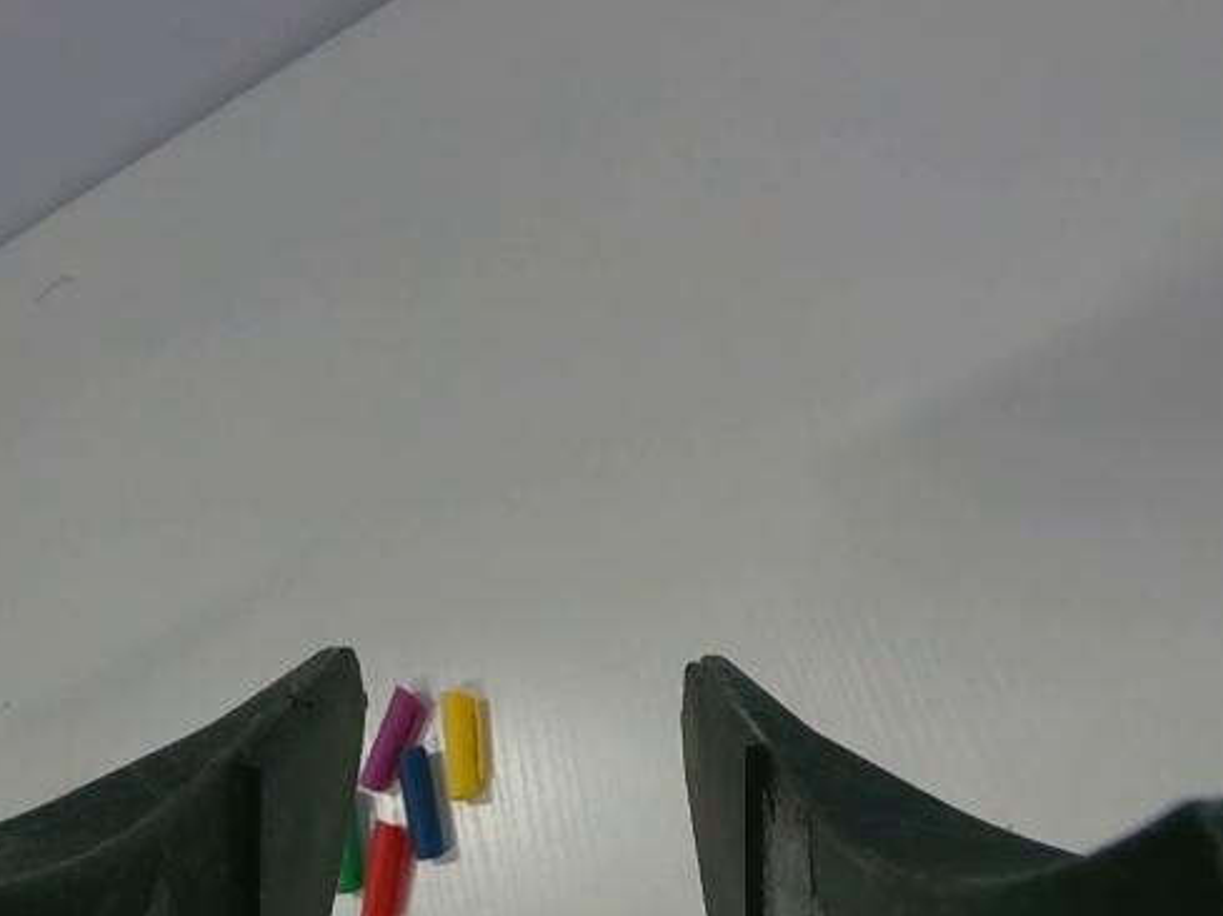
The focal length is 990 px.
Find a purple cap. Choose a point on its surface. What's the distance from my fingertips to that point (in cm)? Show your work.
Where the fingertips would meet: at (538, 662), depth: about 14.9 cm
Purple cap: at (398, 732), depth: about 39.0 cm
Forward = object depth - fingertip depth = 39.0 - 14.9 = 24.1 cm
Right of the fingertips: about -6.0 cm
Down from the fingertips: about 5.5 cm
Total distance = sqrt(forward^2 + right^2 + down^2) = sqrt(24.1^2 + (-6.0)^2 + 5.5^2) = 25.4 cm
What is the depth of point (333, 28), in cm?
57.2
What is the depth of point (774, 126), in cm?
41.7
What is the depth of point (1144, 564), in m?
0.303
